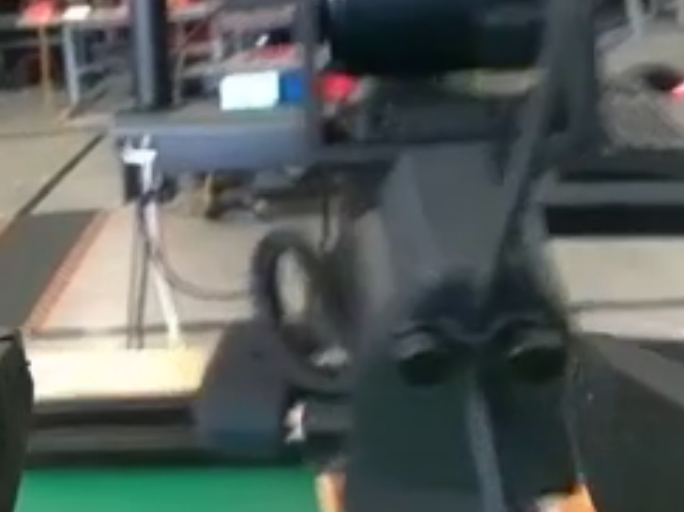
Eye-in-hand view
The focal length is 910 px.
Prompt: Figure out the depth difference between the spot at <35, 23> and the closer spot at <254, 459>
(Unit: cm) A rough figure will do.
Response: 460

Prompt: Find the real distance, not the image one, between the spot at <429, 161> and the spot at <32, 209>. (Unit: cm) A rough figure will do.
Response: 390

Prompt: I need the actual distance from the spot at <111, 257> to the spot at <254, 459>, not the on-screen one. (Unit: cm) A rough figure will do.
Response: 283

Prompt: What distance separates the spot at <505, 18> from the camera? (Unit: cm) A rough figure will do.
Response: 25

